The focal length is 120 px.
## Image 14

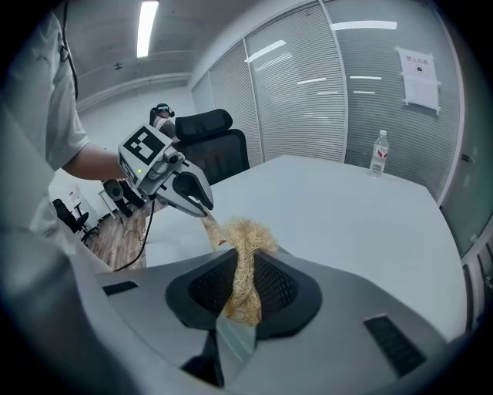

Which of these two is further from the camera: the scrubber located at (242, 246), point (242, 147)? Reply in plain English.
Point (242, 147) is farther.

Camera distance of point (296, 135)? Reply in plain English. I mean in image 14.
Maybe 1051 mm.

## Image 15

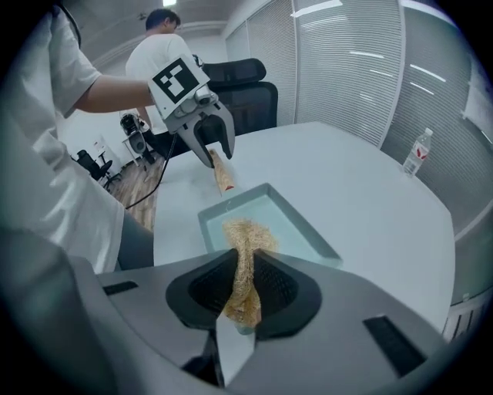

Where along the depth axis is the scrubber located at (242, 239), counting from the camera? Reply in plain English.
It's 109 mm away.

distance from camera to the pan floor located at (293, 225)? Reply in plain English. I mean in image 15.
Around 180 mm.

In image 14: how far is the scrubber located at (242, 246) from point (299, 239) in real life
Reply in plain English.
Estimated: 169 mm.

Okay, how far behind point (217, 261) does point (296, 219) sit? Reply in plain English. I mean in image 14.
Point (296, 219) is farther by 194 mm.

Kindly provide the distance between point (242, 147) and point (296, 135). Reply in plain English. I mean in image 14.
Roughly 711 mm.

